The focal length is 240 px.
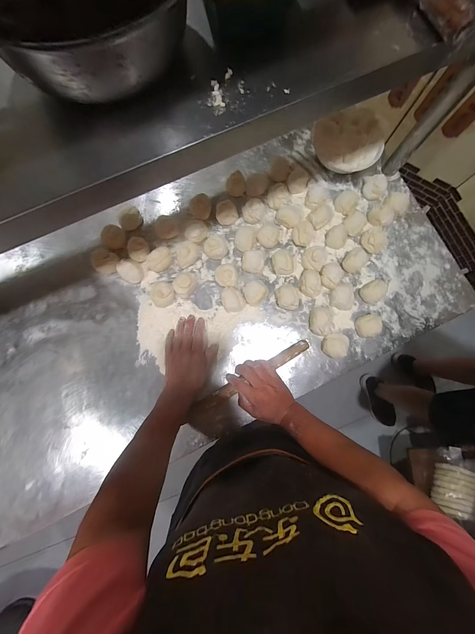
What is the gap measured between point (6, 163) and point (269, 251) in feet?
1.49

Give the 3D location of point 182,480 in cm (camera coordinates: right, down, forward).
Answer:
(-15.8, 47.3, 70.2)

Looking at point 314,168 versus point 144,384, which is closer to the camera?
point 144,384

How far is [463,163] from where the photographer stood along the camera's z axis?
1.01m

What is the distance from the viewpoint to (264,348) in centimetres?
54.3

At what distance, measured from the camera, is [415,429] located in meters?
1.20

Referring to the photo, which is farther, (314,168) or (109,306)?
(314,168)

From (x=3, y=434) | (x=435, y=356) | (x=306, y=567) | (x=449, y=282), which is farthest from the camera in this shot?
(x=435, y=356)

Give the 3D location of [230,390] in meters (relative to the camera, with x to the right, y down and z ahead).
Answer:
(-0.015, 0.152, 0.497)

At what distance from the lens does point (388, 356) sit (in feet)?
4.25

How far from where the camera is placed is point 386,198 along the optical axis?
587 mm

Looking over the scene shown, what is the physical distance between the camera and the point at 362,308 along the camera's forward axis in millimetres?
561

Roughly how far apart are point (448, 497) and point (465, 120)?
4.318 ft

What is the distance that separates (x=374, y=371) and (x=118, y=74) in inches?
55.69

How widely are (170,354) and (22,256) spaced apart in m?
0.41

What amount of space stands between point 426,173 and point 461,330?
0.98 meters

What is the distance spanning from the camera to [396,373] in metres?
1.28

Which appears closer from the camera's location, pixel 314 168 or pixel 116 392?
pixel 116 392

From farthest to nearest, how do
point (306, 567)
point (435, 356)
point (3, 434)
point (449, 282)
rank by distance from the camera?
point (435, 356) → point (449, 282) → point (3, 434) → point (306, 567)

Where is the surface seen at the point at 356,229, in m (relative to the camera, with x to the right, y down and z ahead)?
(0.283, -0.208, 0.576)

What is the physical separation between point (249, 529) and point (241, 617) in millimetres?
62

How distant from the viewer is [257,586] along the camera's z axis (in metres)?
0.19

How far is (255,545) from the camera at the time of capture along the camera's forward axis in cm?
22.1
